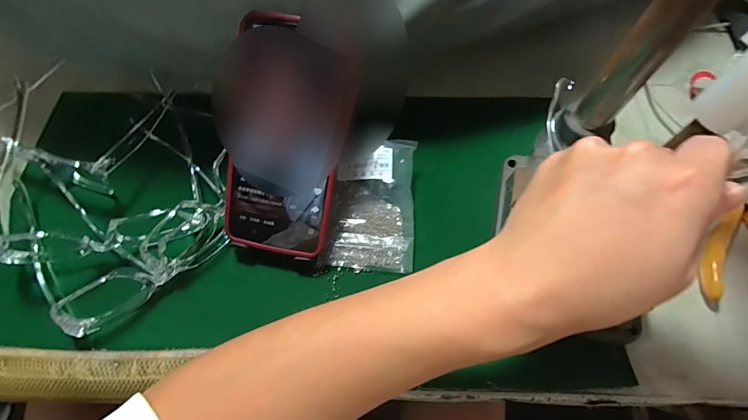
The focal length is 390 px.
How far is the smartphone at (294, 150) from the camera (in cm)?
29.0
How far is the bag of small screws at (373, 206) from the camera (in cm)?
32.5
